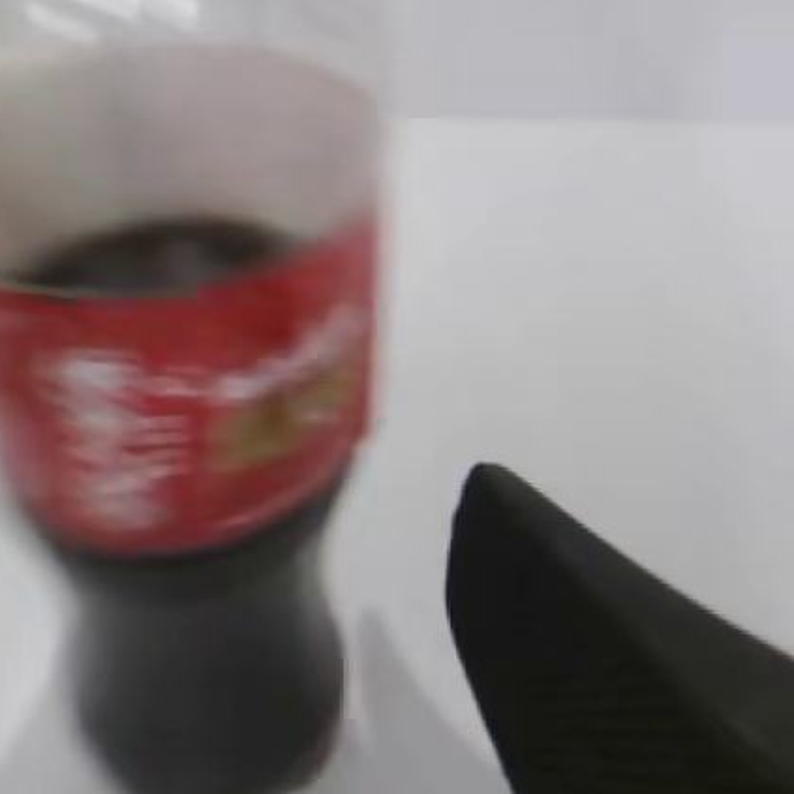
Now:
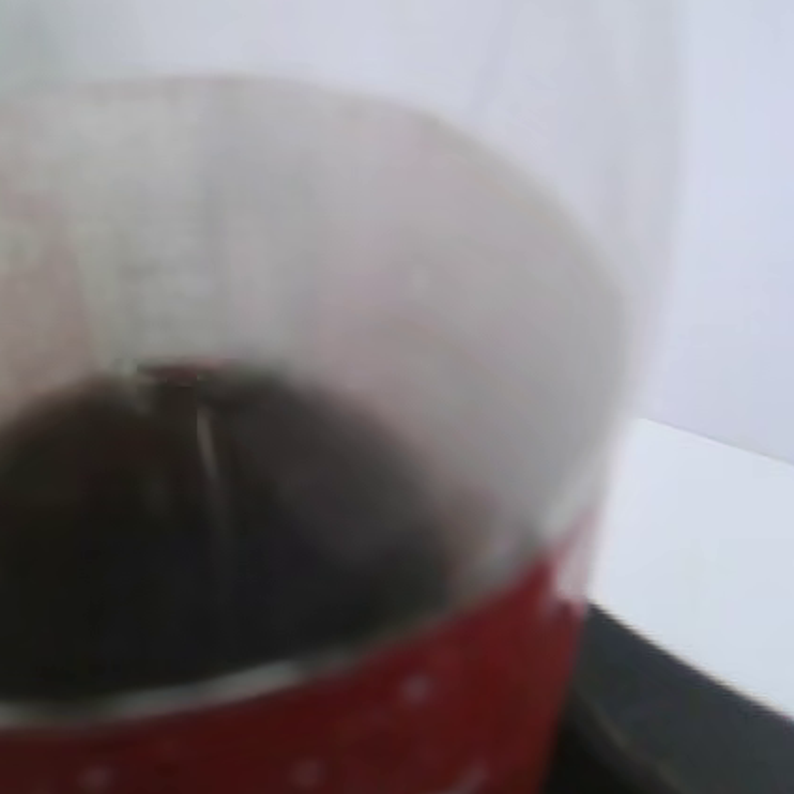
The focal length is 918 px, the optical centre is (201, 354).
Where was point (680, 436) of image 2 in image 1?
[509, 134]
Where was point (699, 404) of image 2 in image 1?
[521, 98]
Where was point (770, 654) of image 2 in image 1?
[662, 304]
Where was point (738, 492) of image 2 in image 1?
[584, 167]
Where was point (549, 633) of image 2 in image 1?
on the gripper
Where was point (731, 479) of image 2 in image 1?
[573, 157]
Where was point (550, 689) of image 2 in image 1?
on the gripper
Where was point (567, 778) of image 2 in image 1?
on the gripper
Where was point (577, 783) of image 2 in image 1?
on the gripper
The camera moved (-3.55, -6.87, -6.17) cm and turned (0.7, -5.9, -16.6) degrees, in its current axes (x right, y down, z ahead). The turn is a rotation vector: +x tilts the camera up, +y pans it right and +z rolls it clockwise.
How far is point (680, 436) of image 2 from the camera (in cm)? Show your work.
Match in image 1: (509, 134)
Lens distortion: small
Corrected for the turn = (509, 134) rotated by (-0.7, 5.9, 16.6) degrees = (668, 251)
Shift in y = 251 - 436 = -185 px
Pixels from centre = 251 - 354 = -103 px
Depth = (focal length * move down - pixels from centre * move ahead) / shift = (918 * (-6.87) - (-103) * (-6.17)) / (-185) = (-6306.66 - 635.51) / (-185) = -6942.17 / (-185) = 37.5 cm
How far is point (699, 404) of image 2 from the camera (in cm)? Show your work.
Match in image 1: (521, 98)
Lens distortion: small
Corrected for the turn = (521, 98) rotated by (-0.7, 5.9, 16.6) degrees = (691, 219)
Shift in y = 219 - 404 = -185 px
Pixels from centre = 219 - 354 = -135 px
Depth = (focal length * move down - pixels from centre * move ahead) / shift = (918 * (-6.87) - (-135) * (-6.17)) / (-185) = (-6306.66 - 832.95) / (-185) = -7139.61 / (-185) = 38.6 cm
